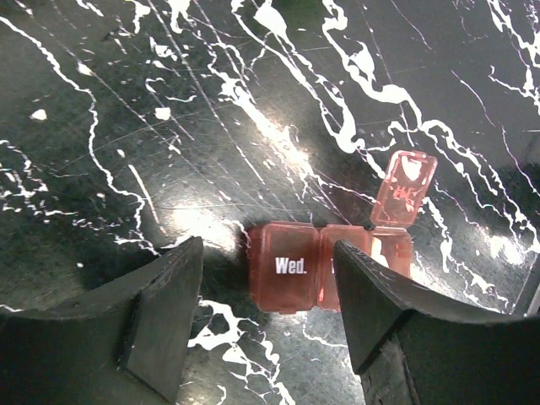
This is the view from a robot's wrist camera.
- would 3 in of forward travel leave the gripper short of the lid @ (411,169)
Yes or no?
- no
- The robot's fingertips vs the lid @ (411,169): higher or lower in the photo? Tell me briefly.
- The robot's fingertips are lower in the photo.
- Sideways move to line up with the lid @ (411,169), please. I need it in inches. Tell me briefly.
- About 2.8 in right, I think.
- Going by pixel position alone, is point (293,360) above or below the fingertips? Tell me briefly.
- In the 2D image, point (293,360) is below the fingertips.
